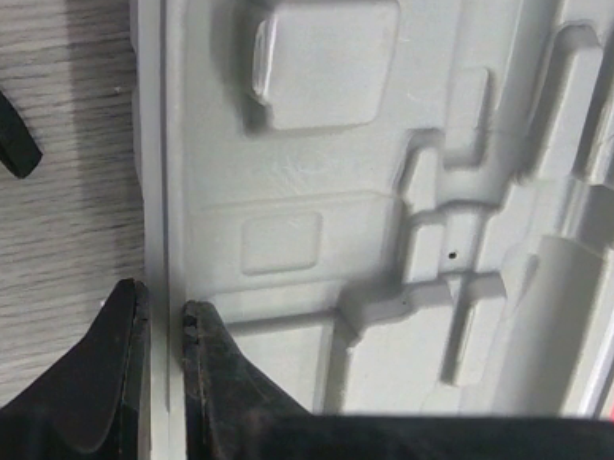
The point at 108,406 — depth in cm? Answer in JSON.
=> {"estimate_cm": 8.1}
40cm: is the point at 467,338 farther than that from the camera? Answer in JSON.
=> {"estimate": false}
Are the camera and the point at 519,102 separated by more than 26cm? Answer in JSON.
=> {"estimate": false}
